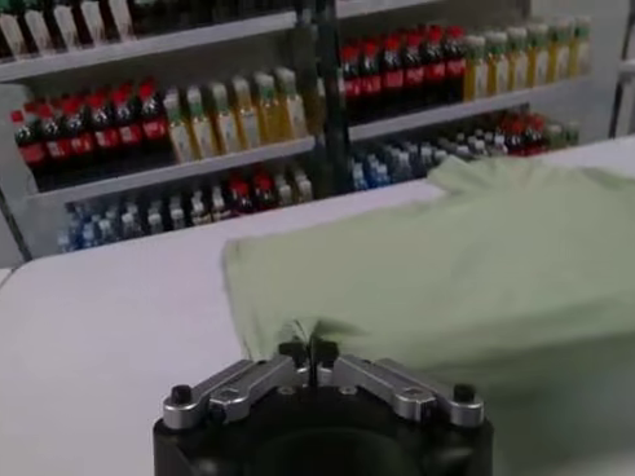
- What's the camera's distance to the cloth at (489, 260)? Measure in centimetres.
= 47.1
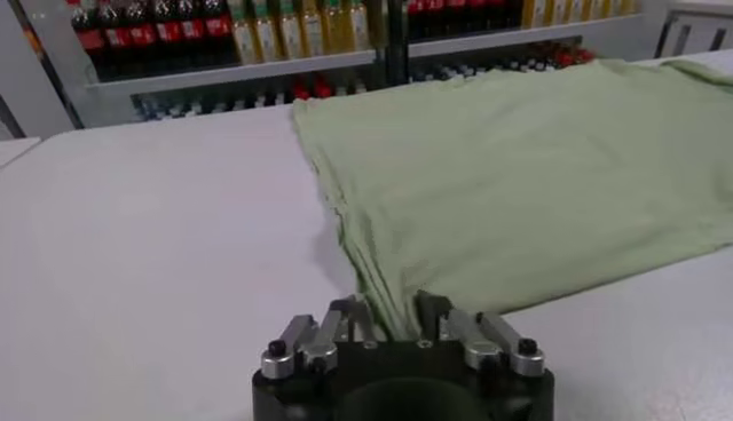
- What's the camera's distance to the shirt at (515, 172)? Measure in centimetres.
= 34.5
